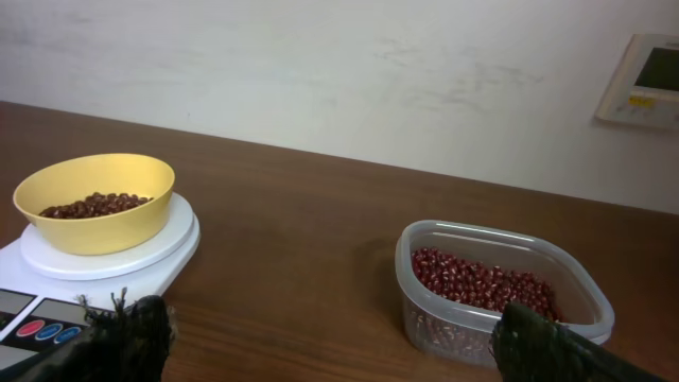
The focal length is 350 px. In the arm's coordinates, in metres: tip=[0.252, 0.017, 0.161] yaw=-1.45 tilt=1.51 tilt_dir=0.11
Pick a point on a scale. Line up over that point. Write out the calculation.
Scale: pixel (44, 298)
Spot straight below the gripper: below the image
Offset right in the image: about -0.214 m
Offset up in the image: about 0.126 m
Image right, in the arm's axes = (cos(yaw), sin(yaw)) = (cos(-1.45), sin(-1.45)) = (0.121, -0.993)
Image up, in the arm's axes = (-sin(yaw), cos(yaw)) = (0.993, 0.121)
Move = offset right * image right + offset up * image up = -0.214 * (0.121, -0.993) + 0.126 * (0.993, 0.121) = (0.099, 0.228) m
New position = tip + move = (0.252, 0.017) + (0.099, 0.228) = (0.351, 0.245) m
Distance to move = sqrt(0.099^2 + 0.228^2) = 0.249 m
Already lined up (within 0.02 m)? 0.249 >= 0.02, so no
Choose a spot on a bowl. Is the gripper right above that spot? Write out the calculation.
Bowl: pixel (94, 201)
Spot straight below the gripper: below the image
Offset right in the image: about -0.229 m
Offset up in the image: about 0.223 m
Image right, in the arm's axes = (cos(yaw), sin(yaw)) = (cos(-1.45), sin(-1.45)) = (0.121, -0.993)
Image up, in the arm's axes = (-sin(yaw), cos(yaw)) = (0.993, 0.121)
Move = offset right * image right + offset up * image up = -0.229 * (0.121, -0.993) + 0.223 * (0.993, 0.121) = (0.194, 0.254) m
New position = tip + move = (0.252, 0.017) + (0.194, 0.254) = (0.446, 0.271) m
Distance to move = sqrt(0.194^2 + 0.254^2) = 0.320 m
Lined up (within 0.02 m)? 0.320 >= 0.02, so no
